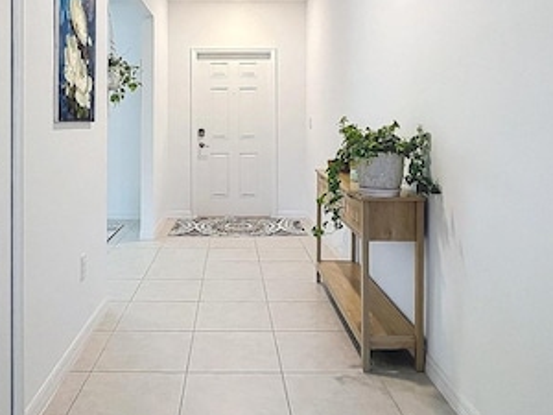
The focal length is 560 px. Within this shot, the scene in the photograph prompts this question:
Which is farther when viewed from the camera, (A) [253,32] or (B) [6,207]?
(A) [253,32]

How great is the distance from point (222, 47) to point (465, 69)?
435cm

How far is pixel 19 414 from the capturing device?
1982mm

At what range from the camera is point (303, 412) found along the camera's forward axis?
2.30 meters

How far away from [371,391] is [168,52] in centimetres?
452

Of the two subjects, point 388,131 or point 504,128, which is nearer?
point 504,128

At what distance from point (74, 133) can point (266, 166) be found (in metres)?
4.00

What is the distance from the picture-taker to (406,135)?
2859 mm

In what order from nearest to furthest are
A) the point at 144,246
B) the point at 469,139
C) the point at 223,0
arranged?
1. the point at 469,139
2. the point at 144,246
3. the point at 223,0

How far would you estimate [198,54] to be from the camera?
609cm

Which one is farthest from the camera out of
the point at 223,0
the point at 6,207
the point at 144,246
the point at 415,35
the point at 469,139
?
the point at 223,0

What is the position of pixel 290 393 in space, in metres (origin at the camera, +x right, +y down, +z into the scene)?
(0.05, 0.73, 2.44)

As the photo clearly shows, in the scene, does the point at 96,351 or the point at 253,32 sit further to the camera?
the point at 253,32

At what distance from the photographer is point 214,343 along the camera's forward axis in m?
2.89

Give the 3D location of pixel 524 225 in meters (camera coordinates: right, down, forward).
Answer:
(0.73, 0.04, 1.75)

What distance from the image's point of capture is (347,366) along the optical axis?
2708mm

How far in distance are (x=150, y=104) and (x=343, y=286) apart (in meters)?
2.80

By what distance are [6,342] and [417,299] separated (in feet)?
5.52

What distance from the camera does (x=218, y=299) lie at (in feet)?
11.6

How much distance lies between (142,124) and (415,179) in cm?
328

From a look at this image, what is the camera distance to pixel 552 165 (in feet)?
5.18

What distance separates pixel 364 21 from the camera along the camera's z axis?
11.9 ft

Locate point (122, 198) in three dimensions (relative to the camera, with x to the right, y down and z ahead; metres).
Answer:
(-1.79, -0.13, 6.45)
